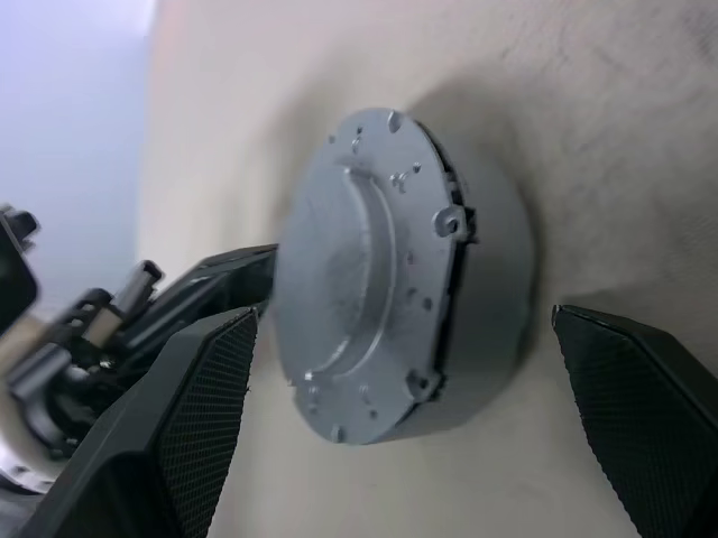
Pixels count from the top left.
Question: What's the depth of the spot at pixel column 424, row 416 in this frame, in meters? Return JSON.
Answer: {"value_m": 0.100}

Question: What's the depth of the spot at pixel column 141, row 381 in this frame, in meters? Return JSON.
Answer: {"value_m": 0.067}

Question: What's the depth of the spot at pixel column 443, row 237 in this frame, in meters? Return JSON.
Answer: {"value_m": 0.090}

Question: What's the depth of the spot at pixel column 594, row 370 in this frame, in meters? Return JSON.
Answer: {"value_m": 0.083}

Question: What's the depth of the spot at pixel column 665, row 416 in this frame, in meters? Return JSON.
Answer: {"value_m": 0.066}

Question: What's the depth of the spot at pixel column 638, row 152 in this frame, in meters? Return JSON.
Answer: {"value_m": 0.095}

